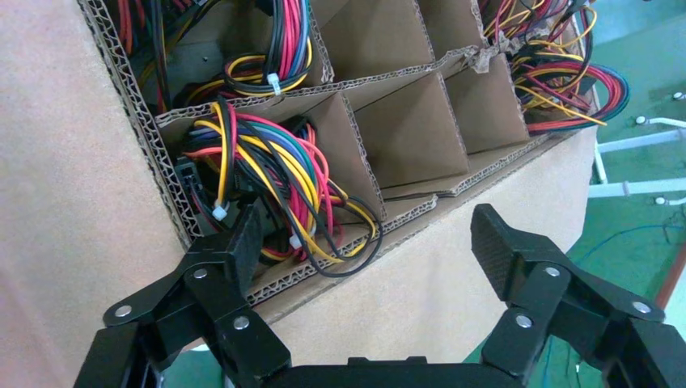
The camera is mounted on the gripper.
Depth to the power supply at (266,174), please. Report lengths in inches. Leave out the unit.
Answer: 6
In this picture, how far from the camera is the spot at (231,308)? Report lengths in inches. Leave out the unit.
Answer: 4
Between the spot at (510,134) and the spot at (660,360), which is nearer the lens?
Answer: spot at (660,360)
Range to the spot at (548,82)? Report lengths in inches. Leave out the unit.
Answer: 12
Which has the lower depth value, the spot at (206,61) or the spot at (273,112)?
Answer: spot at (273,112)
What is the distance between the camera and the spot at (208,40)? Report lengths in inches. Leave out the unit.
Answer: 10
How far is the spot at (206,61) to the power supply at (266,174)? Report lengths in inches. Leave out the unit.
Answer: 7
Work out how far the spot at (510,134) is from the spot at (273,112). Report lengths in inches. Leave out the unit.
Answer: 8
